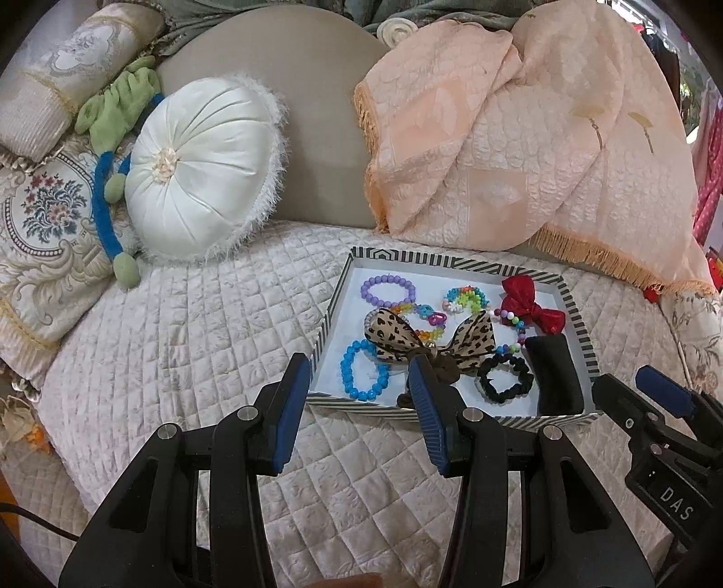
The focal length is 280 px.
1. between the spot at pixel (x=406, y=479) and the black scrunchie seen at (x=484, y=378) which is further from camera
The black scrunchie seen at (x=484, y=378)
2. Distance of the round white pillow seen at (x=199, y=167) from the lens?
36.8 cm
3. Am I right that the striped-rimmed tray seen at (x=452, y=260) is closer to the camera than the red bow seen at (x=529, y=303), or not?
Nope
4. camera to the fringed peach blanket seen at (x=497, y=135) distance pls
34.5 cm
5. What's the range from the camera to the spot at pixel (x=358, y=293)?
37.3 cm
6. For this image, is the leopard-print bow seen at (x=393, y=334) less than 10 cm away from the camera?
Nope
